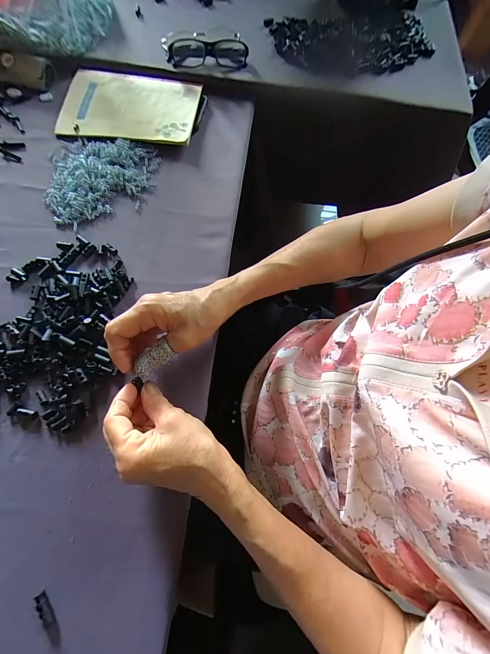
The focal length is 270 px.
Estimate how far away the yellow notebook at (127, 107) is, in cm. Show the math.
Endpoints: (63, 101), (197, 113)
Actual size ~ 21.2 cm
Size in the image = sqrt((197 - 63)**2 + (113 - 101)**2) = 135 px
Depth = focal length * actual size / size in the image = 270 * 21.2 / 135 = 42.4 cm
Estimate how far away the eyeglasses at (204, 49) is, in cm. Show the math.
Endpoints: (167, 53), (248, 54)
Actual size ~ 13.4 cm
Size in the image = sqrt((248 - 167)**2 + (54 - 53)**2) = 81 px
Depth = focal length * actual size / size in the image = 270 * 13.4 / 81 = 44.7 cm
